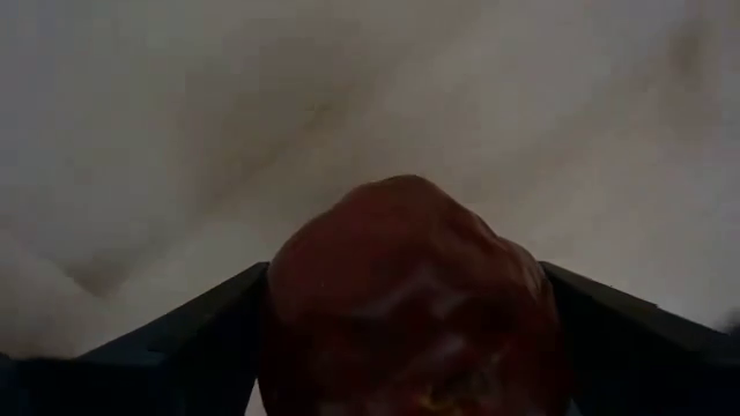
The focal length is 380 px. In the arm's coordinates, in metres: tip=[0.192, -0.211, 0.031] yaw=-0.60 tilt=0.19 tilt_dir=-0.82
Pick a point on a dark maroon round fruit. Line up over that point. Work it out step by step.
Dark maroon round fruit: pixel (412, 302)
Going straight down, the gripper lands at: (407, 276)
Gap right in the picture ≈ -0.009 m
Gap up in the picture ≈ 0.019 m, ignoring height (the point only appears below the landing spot because of the viewpoint)
Picture right, in the arm's axes = (cos(yaw), sin(yaw)) = (cos(-0.60), sin(-0.60)) = (0.825, -0.565)
Picture up, in the arm's axes = (-sin(yaw), cos(yaw)) = (0.565, 0.825)
Move = gap right × picture right + gap up × picture up = -0.009 × (0.825, -0.565) + 0.019 × (0.565, 0.825) = (0.003, 0.021) m
New position = tip + move = (0.192, -0.211) + (0.003, 0.021) = (0.195, -0.190) m
Length of the move = √(0.003² + 0.021²) = 0.021 m
Lined up before moving (within 0.02 m)? 0.021 ≥ 0.02, so no
